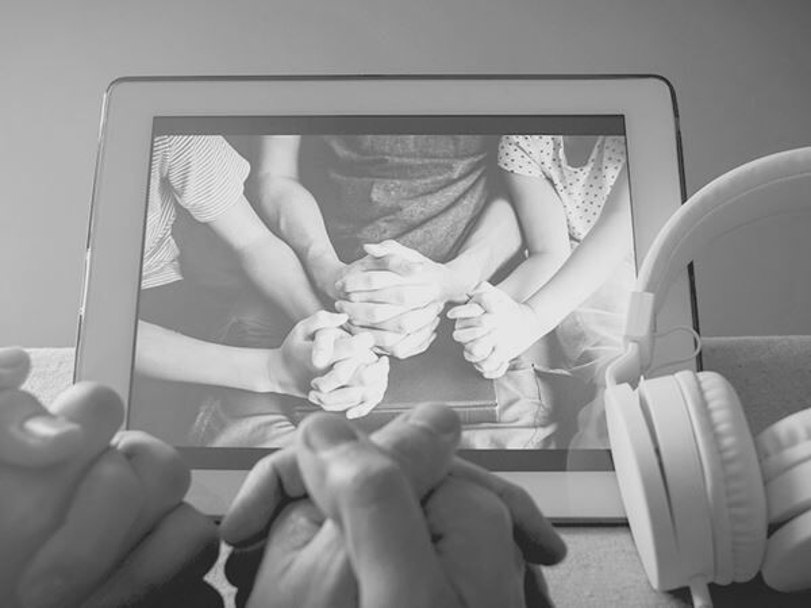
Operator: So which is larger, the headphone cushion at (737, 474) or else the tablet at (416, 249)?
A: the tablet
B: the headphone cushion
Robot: A
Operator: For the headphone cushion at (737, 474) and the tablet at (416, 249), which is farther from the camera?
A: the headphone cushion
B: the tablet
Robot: B
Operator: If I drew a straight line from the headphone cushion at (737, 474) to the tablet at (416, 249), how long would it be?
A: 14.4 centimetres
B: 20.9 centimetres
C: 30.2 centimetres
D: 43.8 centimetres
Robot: B
